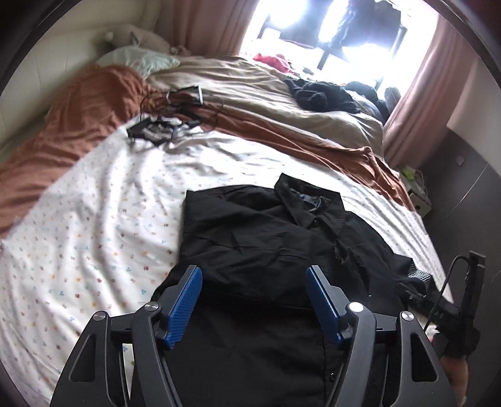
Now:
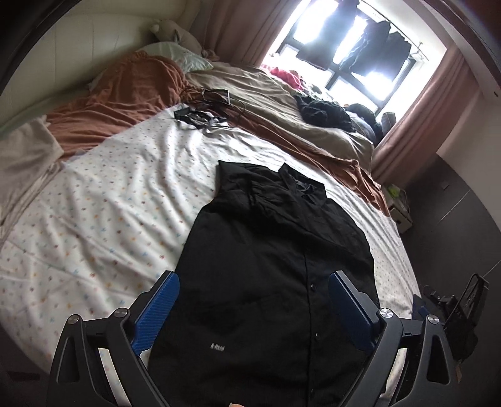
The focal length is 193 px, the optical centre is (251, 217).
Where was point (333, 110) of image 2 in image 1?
[331, 91]
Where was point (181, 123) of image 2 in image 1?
[135, 143]
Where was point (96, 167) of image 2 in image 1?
[29, 244]
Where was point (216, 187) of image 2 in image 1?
[177, 243]
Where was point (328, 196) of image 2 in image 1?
[346, 207]
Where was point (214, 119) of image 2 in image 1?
[182, 126]
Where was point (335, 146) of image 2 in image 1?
[341, 133]
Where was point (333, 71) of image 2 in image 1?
[322, 49]
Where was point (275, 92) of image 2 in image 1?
[261, 79]
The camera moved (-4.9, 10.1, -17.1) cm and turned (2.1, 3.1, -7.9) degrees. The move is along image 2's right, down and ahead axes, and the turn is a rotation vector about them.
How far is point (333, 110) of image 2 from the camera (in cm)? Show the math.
In image 1: (331, 91)
Lens distortion: too large to triangulate
Depth by eye ≈ 107.3 cm
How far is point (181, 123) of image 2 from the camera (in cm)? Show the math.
In image 1: (135, 143)
Lens distortion: too large to triangulate
Depth by eye ≈ 55.2 cm
